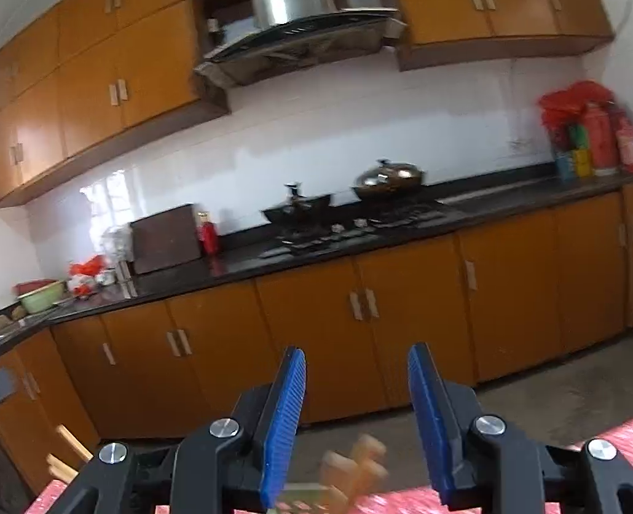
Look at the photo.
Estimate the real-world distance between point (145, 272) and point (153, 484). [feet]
about 6.9 ft
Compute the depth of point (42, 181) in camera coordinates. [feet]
about 5.7 ft
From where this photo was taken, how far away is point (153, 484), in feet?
about 0.2 ft
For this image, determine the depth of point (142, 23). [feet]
about 4.7 ft
